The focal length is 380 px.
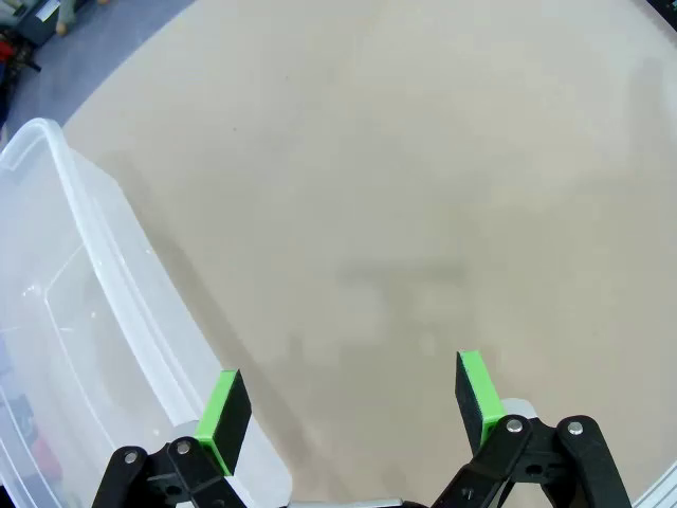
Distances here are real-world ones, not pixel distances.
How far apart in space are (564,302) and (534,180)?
0.281ft

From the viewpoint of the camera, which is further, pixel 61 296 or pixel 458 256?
pixel 61 296

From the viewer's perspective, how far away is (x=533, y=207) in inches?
9.31

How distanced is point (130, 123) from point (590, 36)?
0.419m

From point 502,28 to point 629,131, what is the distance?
5.23 inches

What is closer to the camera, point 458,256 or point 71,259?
point 458,256

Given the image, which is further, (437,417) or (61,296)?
(61,296)

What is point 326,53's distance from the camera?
275 mm

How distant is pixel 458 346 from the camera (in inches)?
9.25

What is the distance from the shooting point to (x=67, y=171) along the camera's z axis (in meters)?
0.181

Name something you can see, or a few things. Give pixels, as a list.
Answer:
- clear plastic box (63, 348)

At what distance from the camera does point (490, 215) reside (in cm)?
24.1

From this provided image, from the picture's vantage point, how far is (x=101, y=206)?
21.7 centimetres

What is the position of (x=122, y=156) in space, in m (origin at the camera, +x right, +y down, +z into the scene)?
(-0.193, -0.092, 0.297)

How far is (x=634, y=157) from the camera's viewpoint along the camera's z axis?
0.741 ft

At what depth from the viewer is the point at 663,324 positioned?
20.8 centimetres

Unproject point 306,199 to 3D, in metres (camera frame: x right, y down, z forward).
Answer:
(-0.022, -0.042, 0.263)

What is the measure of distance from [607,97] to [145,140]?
1.277ft
